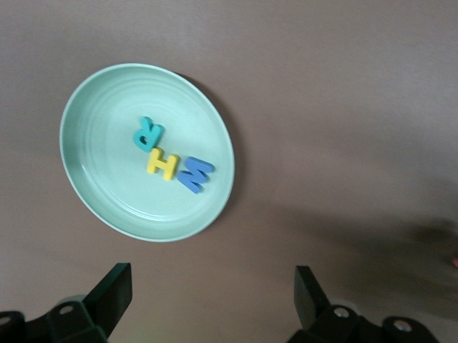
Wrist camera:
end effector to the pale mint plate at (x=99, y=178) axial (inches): 7.0
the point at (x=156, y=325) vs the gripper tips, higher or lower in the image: lower
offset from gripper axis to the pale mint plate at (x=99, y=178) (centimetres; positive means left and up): [15.1, 4.2]
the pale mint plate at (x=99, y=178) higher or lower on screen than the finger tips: higher
